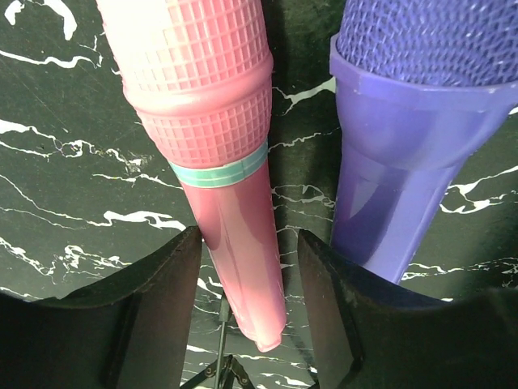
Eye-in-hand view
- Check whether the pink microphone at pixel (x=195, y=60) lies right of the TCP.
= Nope.
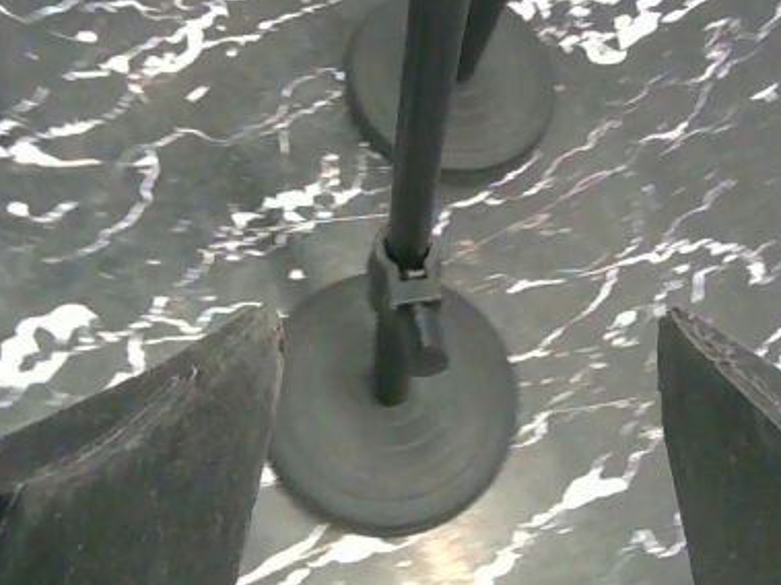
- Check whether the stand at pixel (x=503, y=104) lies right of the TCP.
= Yep.
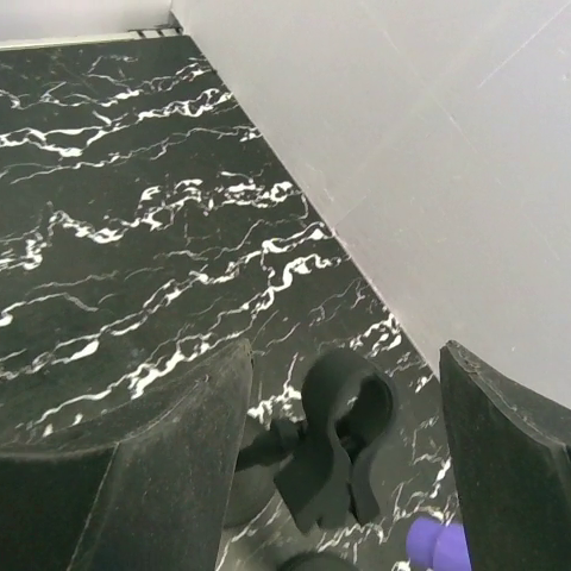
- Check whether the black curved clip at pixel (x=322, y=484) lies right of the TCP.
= Nope.
